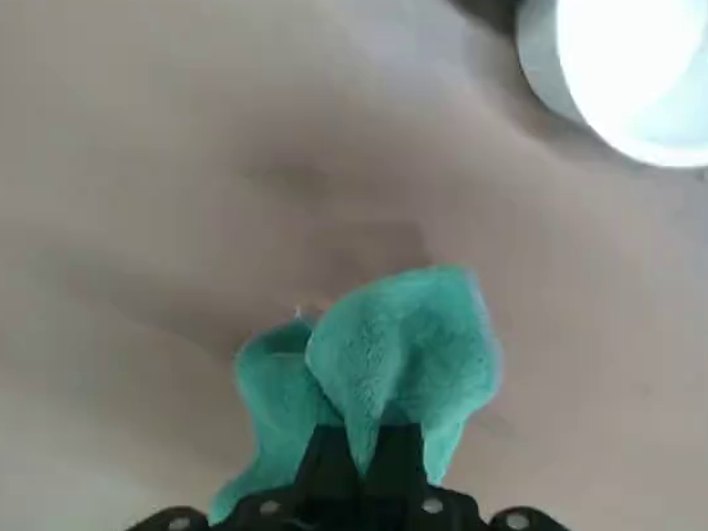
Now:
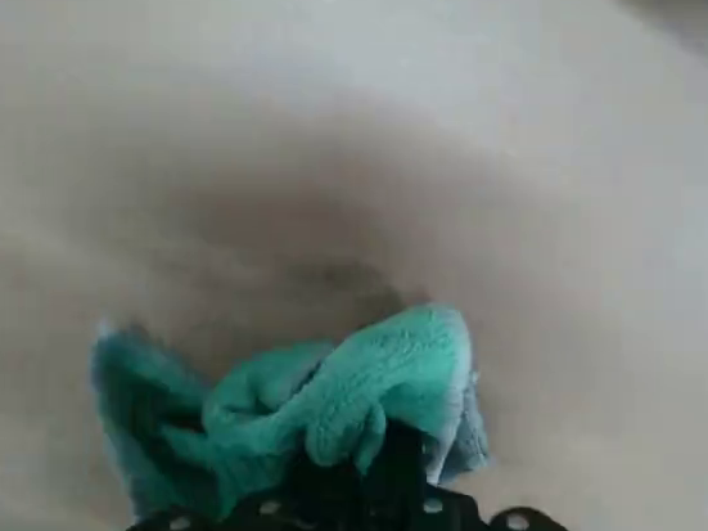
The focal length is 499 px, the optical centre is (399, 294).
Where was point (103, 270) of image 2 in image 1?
[242, 252]
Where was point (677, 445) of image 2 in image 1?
[562, 384]
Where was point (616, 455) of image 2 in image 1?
[523, 385]
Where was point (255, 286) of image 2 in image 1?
[319, 267]
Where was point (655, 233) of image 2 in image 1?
[546, 256]
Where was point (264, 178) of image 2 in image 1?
[329, 212]
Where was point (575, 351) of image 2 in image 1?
[497, 320]
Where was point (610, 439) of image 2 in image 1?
[520, 375]
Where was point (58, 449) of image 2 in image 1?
[206, 345]
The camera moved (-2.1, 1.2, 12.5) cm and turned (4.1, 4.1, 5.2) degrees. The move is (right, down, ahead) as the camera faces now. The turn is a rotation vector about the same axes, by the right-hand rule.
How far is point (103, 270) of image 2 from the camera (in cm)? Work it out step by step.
Match in image 1: (242, 252)
Lens distortion: small
Without the rotation = (242, 252) rotated by (-4.1, -4.1, -5.2) degrees = (201, 304)
Parallax in x = 201 - 103 = 98 px
Pixels from centre = 201 - 399 = -198 px
Depth = (focal length * move right - pixels from centre * move ahead) / parallax = (499 * (-2.1) - (-198) * 12.5) / 98 = (-1047.9 - (-2475)) / 98 = 1427.1 / 98 = 14.6 cm
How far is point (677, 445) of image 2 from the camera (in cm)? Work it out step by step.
Match in image 1: (562, 384)
Lens distortion: small
Without the rotation = (562, 384) rotated by (-4.1, -4.1, -5.2) degrees = (534, 406)
Parallax in x = 534 - 677 = -143 px
Pixels from centre = 534 - 399 = 135 px
Depth = (focal length * move right - pixels from centre * move ahead) / parallax = (499 * (-2.1) - 135 * 12.5) / (-143) = (-1047.9 - 1687.5) / (-143) = -2735.4 / (-143) = 19.1 cm
